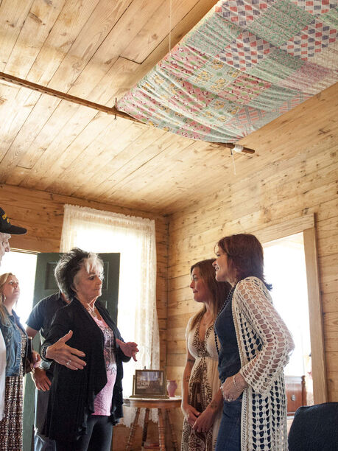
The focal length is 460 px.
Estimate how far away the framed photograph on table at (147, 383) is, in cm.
402.3
